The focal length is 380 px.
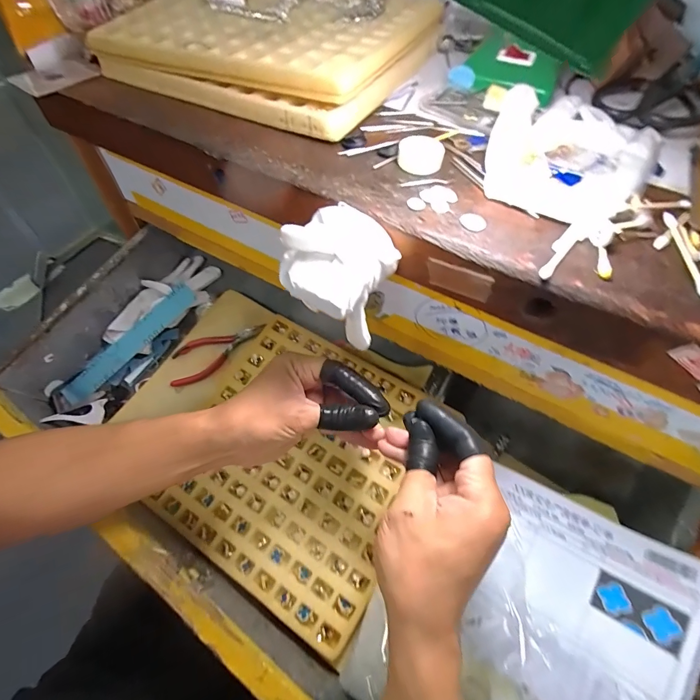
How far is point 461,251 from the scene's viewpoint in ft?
0.78

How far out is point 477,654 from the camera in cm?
30.7

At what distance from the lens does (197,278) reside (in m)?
0.54

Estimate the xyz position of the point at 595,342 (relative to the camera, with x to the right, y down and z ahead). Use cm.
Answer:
(15.2, -0.5, 23.3)

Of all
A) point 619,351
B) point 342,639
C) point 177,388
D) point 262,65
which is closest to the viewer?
point 619,351

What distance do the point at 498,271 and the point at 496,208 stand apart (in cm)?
5.8

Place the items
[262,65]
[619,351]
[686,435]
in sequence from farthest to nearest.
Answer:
[262,65] → [686,435] → [619,351]

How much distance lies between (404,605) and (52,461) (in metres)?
0.28

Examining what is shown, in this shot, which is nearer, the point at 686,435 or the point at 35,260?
the point at 686,435

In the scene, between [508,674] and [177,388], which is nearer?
[508,674]

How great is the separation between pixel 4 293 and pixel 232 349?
4.976 feet

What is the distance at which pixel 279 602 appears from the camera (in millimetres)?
354

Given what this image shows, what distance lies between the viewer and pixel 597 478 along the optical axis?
40.2 centimetres

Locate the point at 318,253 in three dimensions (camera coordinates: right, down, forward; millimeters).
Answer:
(-21, -64, 247)

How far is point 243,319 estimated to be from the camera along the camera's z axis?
1.613 feet

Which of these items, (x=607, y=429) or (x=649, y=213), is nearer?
(x=649, y=213)

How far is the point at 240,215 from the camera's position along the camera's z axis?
0.35m

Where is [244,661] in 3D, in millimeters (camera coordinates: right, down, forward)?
(-81, 239, 288)

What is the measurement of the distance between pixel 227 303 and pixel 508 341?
368mm

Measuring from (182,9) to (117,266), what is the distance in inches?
11.22

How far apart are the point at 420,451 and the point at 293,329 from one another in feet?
0.85

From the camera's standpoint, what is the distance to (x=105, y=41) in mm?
326

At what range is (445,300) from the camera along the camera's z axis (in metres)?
0.29
